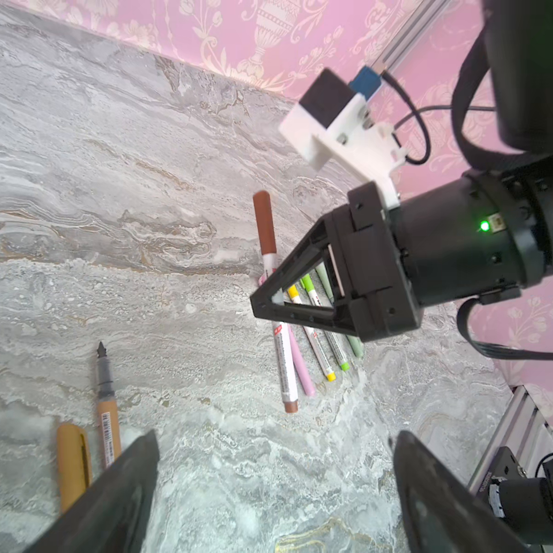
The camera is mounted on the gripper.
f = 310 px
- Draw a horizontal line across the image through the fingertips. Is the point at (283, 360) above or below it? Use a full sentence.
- The point at (283, 360) appears above the fingertips in the image.
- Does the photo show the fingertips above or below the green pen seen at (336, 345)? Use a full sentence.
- The fingertips appear below the green pen seen at (336, 345) in the photo.
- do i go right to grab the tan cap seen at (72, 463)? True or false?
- false
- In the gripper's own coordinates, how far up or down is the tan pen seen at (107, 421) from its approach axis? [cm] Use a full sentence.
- The up/down offset of the tan pen seen at (107, 421) from the tool axis, in the gripper's own frame, is 9.7 centimetres down.
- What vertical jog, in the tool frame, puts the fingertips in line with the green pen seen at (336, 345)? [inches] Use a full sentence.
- The gripper's vertical error to the green pen seen at (336, 345), expressed in its own frame, is 6.4 inches down.
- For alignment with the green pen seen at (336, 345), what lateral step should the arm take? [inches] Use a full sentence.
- The side offset from the fingertips to the green pen seen at (336, 345) works out to 3.0 inches right.
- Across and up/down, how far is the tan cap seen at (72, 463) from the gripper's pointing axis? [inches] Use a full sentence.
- Aligning the claw with the tan cap seen at (72, 463) in the gripper's frame takes 5.0 inches left and 4.0 inches down.
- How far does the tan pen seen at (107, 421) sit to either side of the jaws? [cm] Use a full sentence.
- The off-center distance of the tan pen seen at (107, 421) from the gripper centerline is 11.6 centimetres left.
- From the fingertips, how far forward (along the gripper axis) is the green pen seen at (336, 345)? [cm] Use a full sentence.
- Depth-wise, along the approach, the green pen seen at (336, 345) lies in front of the fingers by 24.4 centimetres.
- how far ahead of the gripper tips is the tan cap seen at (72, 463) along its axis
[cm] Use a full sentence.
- Counting only the direction the gripper points, the tan cap seen at (72, 463) is ahead of the jaw tips by 6.4 centimetres.
